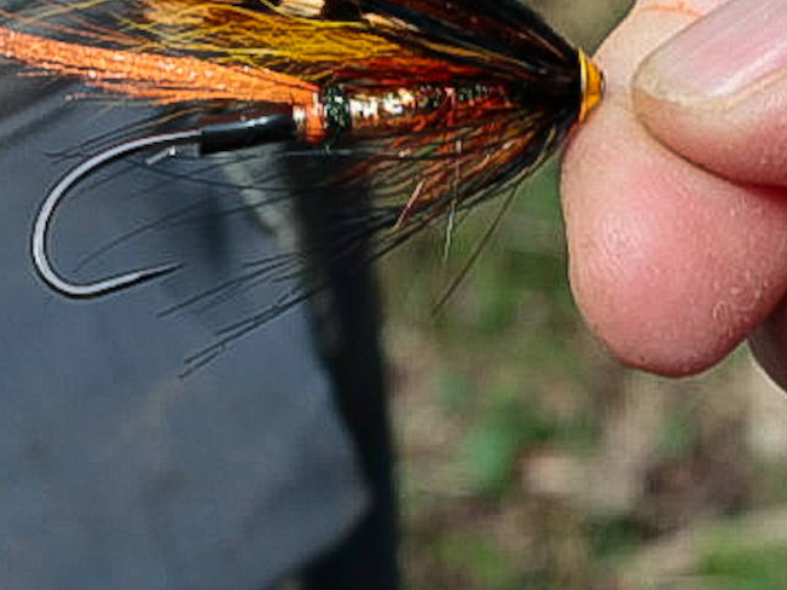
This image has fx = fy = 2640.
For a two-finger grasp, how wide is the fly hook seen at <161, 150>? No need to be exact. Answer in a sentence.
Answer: A grasp on the fly hook seen at <161, 150> requires a jaw opening of about 1 centimeter.
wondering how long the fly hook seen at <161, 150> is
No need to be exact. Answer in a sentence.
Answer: The object referred to as the fly hook seen at <161, 150> is roughly 2 centimeters long.
